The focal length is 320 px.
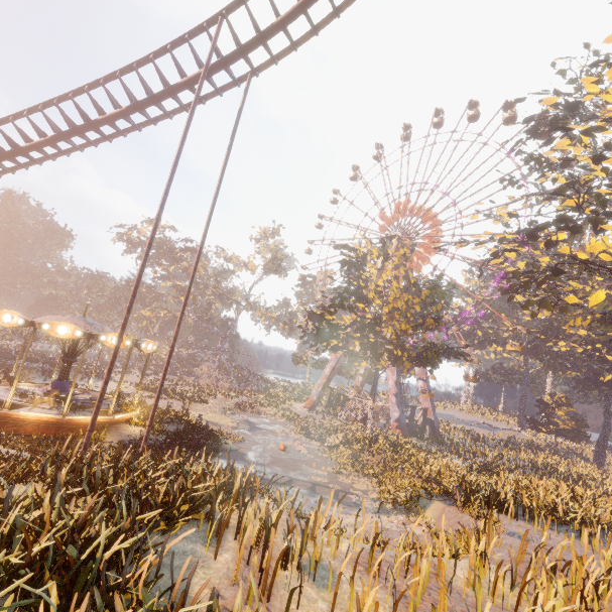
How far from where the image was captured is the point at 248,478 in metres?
9.52

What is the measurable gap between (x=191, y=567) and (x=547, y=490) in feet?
62.0

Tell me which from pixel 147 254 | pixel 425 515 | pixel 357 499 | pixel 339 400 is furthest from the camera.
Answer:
pixel 339 400

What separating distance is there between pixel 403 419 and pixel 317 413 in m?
11.5

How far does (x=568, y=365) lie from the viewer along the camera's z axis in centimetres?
4757

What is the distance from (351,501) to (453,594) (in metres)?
9.64

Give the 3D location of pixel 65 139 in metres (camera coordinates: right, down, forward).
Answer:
(-11.42, -7.84, 15.48)

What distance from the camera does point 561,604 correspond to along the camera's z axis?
6.33 meters

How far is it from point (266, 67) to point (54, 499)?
15861 millimetres

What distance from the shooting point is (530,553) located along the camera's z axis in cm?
972

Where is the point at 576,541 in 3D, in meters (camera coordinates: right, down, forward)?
(10.36, 9.07, 12.15)

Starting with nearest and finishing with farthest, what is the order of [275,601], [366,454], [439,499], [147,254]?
1. [275,601]
2. [147,254]
3. [439,499]
4. [366,454]

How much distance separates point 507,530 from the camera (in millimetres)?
11247

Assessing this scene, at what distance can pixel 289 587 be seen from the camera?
6039 millimetres

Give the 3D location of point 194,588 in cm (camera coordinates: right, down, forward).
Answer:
(-195, 492, 550)

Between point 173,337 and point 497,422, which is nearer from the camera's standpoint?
point 173,337

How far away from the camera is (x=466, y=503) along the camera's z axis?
1367cm

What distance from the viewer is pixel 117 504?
6.90 meters

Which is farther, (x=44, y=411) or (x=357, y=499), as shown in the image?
(x=357, y=499)

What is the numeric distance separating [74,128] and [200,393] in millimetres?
30258

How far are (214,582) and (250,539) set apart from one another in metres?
1.72

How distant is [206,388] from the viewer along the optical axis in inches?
1830

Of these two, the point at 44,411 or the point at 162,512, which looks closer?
the point at 162,512
